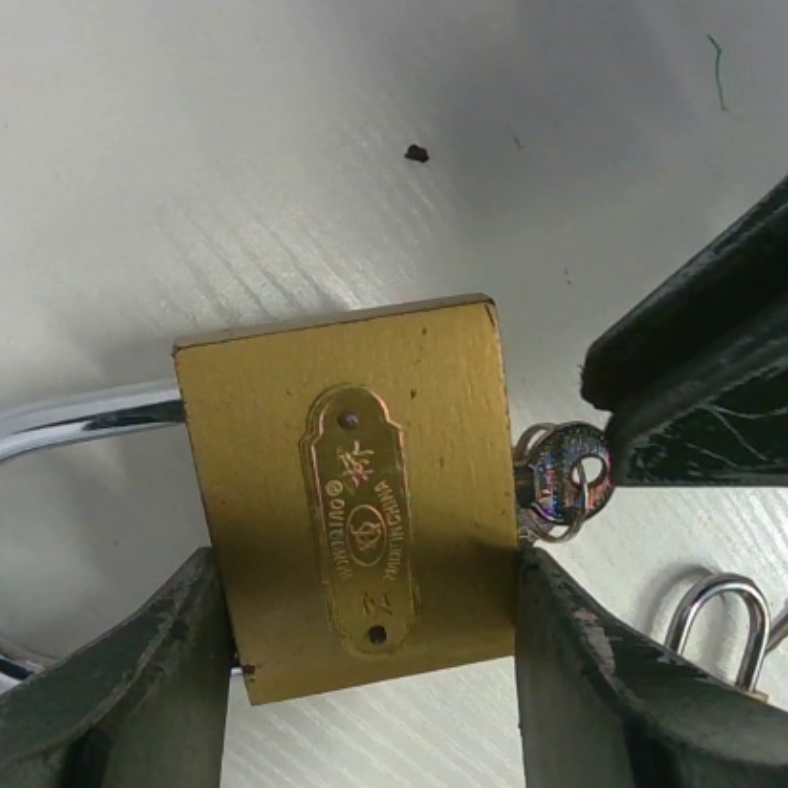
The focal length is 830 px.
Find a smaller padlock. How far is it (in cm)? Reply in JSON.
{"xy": [727, 584], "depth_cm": 20.1}
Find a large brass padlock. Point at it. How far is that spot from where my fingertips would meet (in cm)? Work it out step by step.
Where the fingertips would meet: at (377, 566), depth ~ 14.9 cm
Large brass padlock: at (349, 406), depth ~ 12.6 cm
Forward = object depth - fingertip depth = 12.6 - 14.9 = -2.3 cm
Right of the fingertips ~ -0.4 cm
Down from the fingertips ~ -2.7 cm
Total distance = sqrt(forward**2 + right**2 + down**2) = sqrt((-2.3)**2 + (-0.4)**2 + (-2.7)**2) = 3.6 cm
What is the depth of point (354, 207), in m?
0.160
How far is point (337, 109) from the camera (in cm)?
15.6
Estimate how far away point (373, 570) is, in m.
0.136
